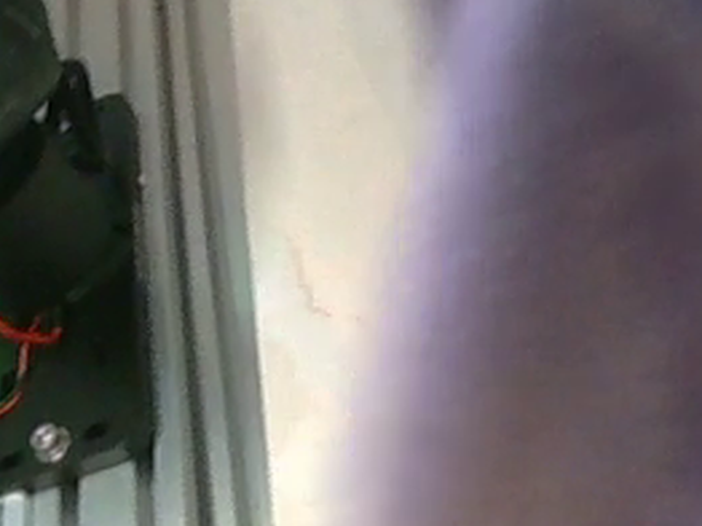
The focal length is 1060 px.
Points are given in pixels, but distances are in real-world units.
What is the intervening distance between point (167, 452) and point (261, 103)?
6.81 inches

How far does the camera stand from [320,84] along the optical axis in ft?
1.524

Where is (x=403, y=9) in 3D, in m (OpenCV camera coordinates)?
(0.024, -0.111, 0.479)

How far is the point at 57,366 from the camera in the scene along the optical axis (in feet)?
1.316

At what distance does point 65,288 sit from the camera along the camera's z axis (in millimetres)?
410

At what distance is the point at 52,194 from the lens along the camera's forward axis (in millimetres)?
392

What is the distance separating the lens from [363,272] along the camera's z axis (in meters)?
0.387

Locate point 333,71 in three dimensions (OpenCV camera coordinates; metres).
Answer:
(-0.007, -0.082, 0.468)

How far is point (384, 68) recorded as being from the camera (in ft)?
1.501

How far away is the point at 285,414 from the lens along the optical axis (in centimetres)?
35.7

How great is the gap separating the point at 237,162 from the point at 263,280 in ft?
0.243

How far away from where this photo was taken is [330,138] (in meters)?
0.440

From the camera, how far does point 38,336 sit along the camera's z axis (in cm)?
40.9

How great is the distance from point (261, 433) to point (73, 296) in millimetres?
105

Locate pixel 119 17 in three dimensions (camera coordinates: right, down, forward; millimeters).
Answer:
(-117, -123, 556)
